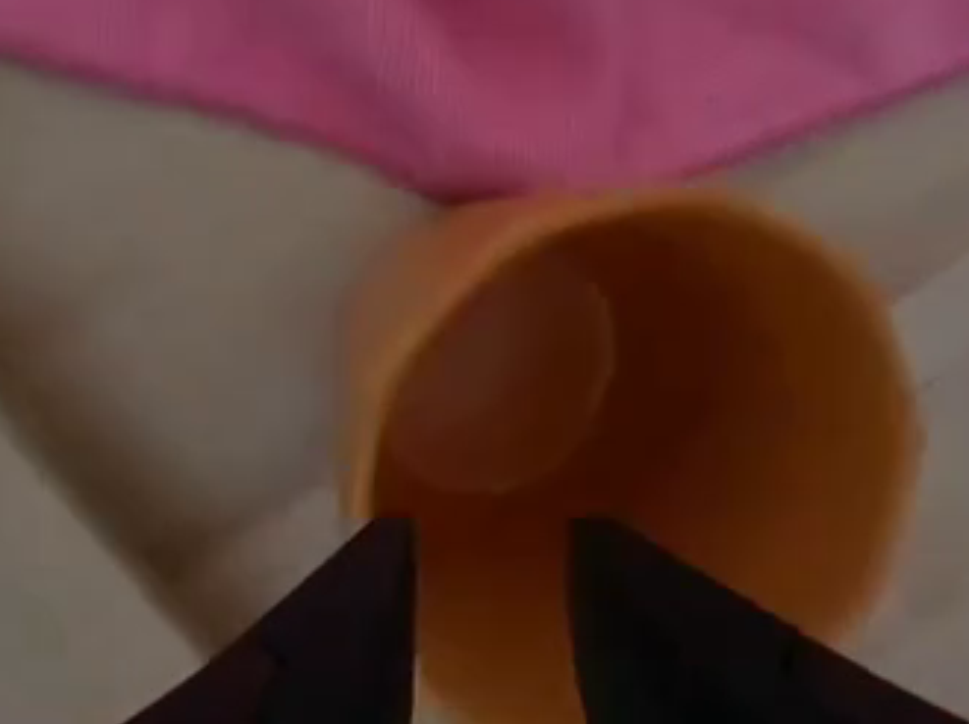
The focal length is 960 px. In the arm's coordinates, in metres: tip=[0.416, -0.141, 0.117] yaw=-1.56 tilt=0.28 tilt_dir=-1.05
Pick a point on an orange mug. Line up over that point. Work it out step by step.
Orange mug: at (637, 460)
Going straight down, the gripper lands at: (322, 373)
Gap right in the picture ~ 0.065 m
Gap up in the picture ~ -0.017 m
Picture right, in the arm's axes = (cos(yaw), sin(yaw)) = (cos(-1.56), sin(-1.56)) = (0.011, -1.000)
Picture up, in the arm's axes = (-sin(yaw), cos(yaw)) = (1.000, 0.011)
Move = gap right * picture right + gap up * picture up = 0.065 * (0.011, -1.000) + (-0.017) * (1.000, 0.011) = (-0.016, -0.065) m
Goal = tip + move = (0.416, -0.141) + (-0.016, -0.065) = (0.400, -0.206) m
Length of the move = sqrt((-0.016)**2 + (-0.065)**2) = 0.067 m
Lined up already (within 0.02 m)? 0.067 >= 0.02, so no
